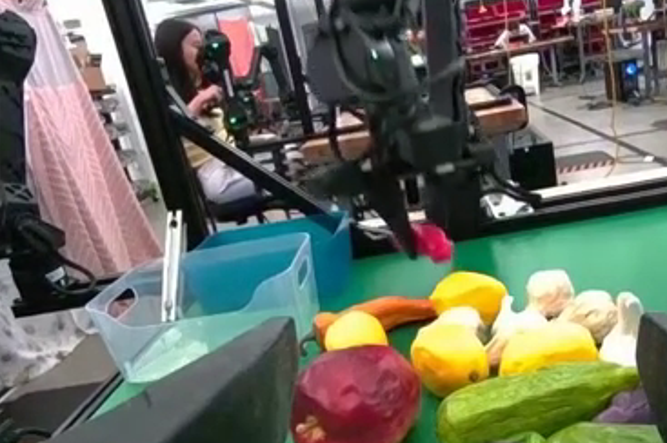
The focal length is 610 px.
Someone who gets it wrong says the cucumber at 549,398 is on which side of the gripper in the camera view, left or right? Answer: Left
Measuring the garlic at 591,309's sideways offset from the gripper along the camera's right-to-left axis, is it positive or negative? Answer: Negative
